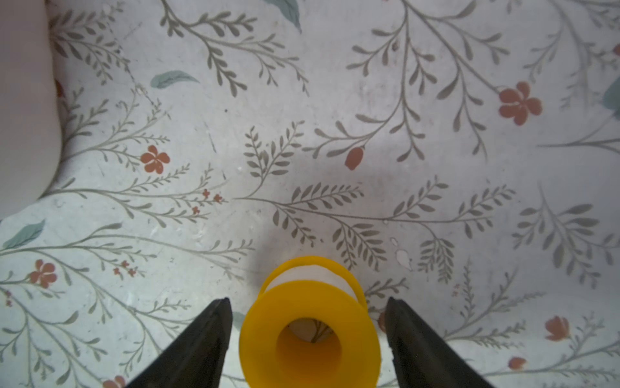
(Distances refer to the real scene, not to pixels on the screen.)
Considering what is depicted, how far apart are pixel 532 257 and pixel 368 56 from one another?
0.396ft

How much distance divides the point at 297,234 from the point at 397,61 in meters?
0.09

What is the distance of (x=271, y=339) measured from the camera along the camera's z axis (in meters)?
0.08

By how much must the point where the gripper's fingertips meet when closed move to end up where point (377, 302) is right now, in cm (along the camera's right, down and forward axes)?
(3.5, 0.3, 1.5)

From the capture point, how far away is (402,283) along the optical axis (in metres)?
0.11

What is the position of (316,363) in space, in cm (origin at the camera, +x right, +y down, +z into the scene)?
(0.4, 7.2, 9.6)

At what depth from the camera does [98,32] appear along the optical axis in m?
0.11

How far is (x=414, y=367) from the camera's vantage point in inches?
3.11

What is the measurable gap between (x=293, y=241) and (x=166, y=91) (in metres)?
0.10

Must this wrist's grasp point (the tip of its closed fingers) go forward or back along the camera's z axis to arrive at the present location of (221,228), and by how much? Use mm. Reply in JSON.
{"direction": "forward", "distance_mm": 18}

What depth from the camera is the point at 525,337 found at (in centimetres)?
10.7

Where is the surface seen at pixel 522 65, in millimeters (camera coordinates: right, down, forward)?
(100, -54, 100)

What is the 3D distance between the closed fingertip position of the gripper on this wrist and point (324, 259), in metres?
0.02

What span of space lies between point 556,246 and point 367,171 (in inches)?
3.80

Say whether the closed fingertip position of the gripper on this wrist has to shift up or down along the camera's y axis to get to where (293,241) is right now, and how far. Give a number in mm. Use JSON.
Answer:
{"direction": "up", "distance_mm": 26}

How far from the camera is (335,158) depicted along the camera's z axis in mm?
108

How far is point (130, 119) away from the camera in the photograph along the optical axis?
112 mm

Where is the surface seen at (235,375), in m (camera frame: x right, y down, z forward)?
(-0.040, 0.096, 0.120)

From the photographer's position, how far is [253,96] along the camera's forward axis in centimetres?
10.9

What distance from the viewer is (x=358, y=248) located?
0.360 ft

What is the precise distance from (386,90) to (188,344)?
12.4cm

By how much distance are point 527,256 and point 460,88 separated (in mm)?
83
